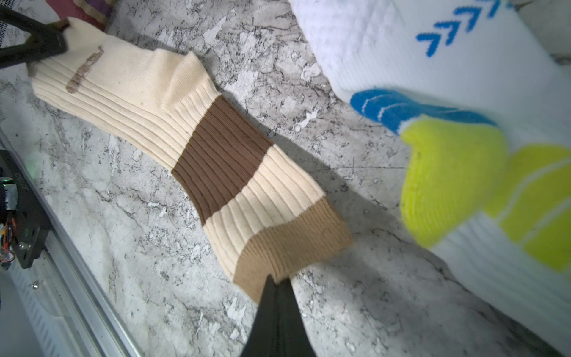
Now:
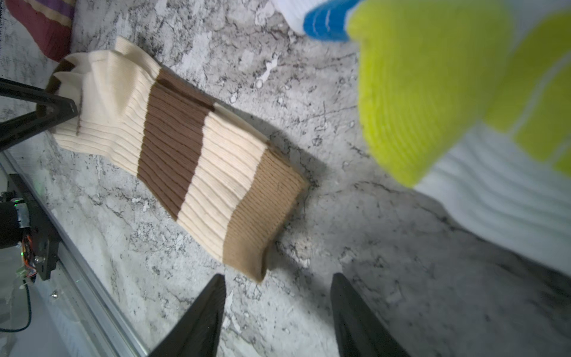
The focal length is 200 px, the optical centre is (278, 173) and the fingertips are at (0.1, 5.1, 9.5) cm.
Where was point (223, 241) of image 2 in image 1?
[238, 256]
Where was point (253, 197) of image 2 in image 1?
[290, 229]
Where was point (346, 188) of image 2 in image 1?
[365, 231]
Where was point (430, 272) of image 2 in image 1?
[425, 310]
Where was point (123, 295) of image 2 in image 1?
[121, 295]
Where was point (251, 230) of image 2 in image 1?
[275, 254]
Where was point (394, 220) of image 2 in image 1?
[401, 264]
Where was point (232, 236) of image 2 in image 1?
[249, 252]
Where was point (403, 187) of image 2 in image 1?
[414, 241]
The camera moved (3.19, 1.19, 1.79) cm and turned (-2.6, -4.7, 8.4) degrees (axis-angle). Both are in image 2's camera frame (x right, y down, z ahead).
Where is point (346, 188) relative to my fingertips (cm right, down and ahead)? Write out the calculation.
In image 1: (365, 231)
Lens distortion: small
With the camera's turn undone = (365, 231) rotated by (2.6, 4.7, -8.4) degrees = (391, 209)
Shift in x = 391 - 346 = 45 px
Pixels from centre = 391 - 278 = 113 px
Depth = (focal length * move right - pixels from centre * move ahead) / shift = (200 * 3.19 - 113 * 1.79) / 45 = (638 - 202.27) / 45 = 435.73 / 45 = 9.7 cm
Right of the camera = (x - centre x) * depth / focal length = (346 - 278) * 9.7 / 200 = 3.3 cm
Down from the camera = (y - centre y) * depth / focal length = (188 - 173) * 9.7 / 200 = 0.7 cm
From the fingertips = (right, down, depth) - fingertips = (3.3, 0.7, 9.7) - (0.1, 5.1, 9.5) = (3.2, -4.4, 0.2) cm
Between the fingers? no
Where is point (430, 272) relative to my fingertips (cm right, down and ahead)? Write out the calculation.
In image 1: (425, 310)
Lens distortion: small
With the camera's turn undone = (425, 310) rotated by (2.6, 4.7, -8.4) degrees = (466, 281)
Shift in x = 466 - 430 = 36 px
Pixels from centre = 466 - 278 = 188 px
Depth = (focal length * move right - pixels from centre * move ahead) / shift = (200 * 3.19 - 188 * 1.79) / 36 = (638 - 336.52) / 36 = 301.48 / 36 = 8.4 cm
Right of the camera ≈ 6.4 cm
Down from the camera ≈ 3.9 cm
From the fingertips = (right, down, depth) - fingertips = (6.4, 3.9, 8.4) - (0.1, 5.1, 9.5) = (6.3, -1.2, -1.1) cm
Between the fingers? no
